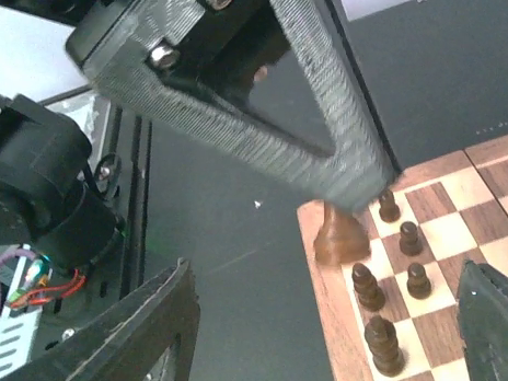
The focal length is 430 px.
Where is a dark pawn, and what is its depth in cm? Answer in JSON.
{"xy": [379, 334], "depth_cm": 21.3}
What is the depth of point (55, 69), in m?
0.60
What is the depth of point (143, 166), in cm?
46.6
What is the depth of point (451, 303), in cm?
26.5
